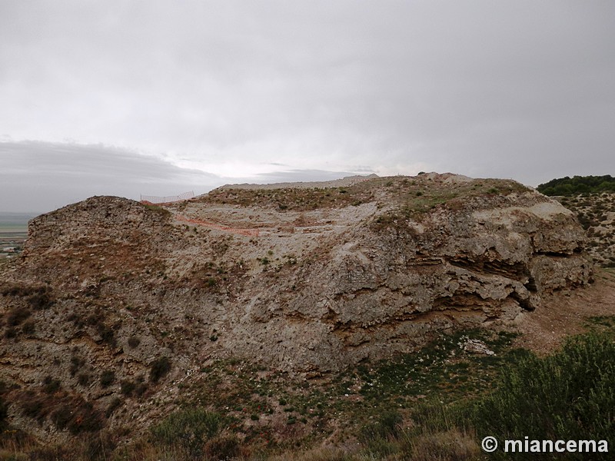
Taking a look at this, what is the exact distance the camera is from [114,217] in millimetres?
26516

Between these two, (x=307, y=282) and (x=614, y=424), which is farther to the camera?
(x=307, y=282)

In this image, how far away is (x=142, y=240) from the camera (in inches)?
1005

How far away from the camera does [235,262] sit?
913 inches

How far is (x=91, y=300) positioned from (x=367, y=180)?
2807 cm

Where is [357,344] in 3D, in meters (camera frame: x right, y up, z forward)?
(2.71, -6.13, 16.80)

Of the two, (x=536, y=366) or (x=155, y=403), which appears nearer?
(x=536, y=366)

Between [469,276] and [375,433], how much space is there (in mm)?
12070

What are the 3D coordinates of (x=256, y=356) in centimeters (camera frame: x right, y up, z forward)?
(-282, -694, 1727)

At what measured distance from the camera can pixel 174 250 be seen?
81.2 feet

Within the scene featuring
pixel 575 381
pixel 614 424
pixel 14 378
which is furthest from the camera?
pixel 14 378

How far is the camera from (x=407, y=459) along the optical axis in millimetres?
8477

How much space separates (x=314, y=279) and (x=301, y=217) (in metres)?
10.7

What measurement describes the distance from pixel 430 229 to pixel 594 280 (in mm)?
13713

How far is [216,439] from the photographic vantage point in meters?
11.7

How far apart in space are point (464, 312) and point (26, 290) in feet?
96.0

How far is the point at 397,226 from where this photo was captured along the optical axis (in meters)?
20.4

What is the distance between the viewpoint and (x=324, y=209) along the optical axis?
29516mm

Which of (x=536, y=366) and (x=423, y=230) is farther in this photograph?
(x=423, y=230)

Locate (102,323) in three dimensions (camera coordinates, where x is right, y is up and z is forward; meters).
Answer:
(-13.06, -5.90, 19.92)

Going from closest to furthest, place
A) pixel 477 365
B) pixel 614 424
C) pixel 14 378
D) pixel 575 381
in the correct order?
1. pixel 614 424
2. pixel 575 381
3. pixel 477 365
4. pixel 14 378

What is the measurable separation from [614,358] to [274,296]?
15316 millimetres

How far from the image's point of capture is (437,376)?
15227mm
